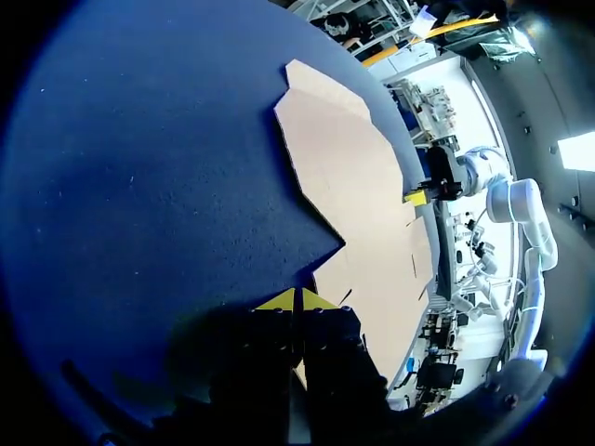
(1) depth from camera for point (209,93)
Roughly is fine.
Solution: 4 in
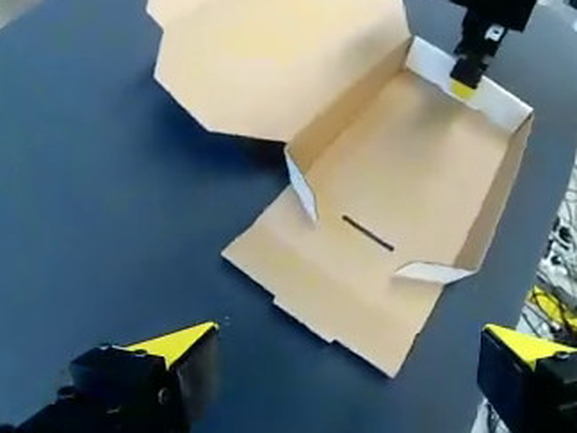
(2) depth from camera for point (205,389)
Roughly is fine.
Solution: 5 in
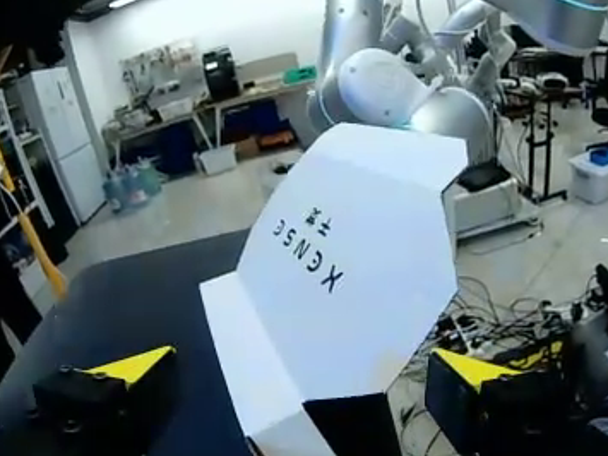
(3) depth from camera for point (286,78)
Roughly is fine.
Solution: 170 in
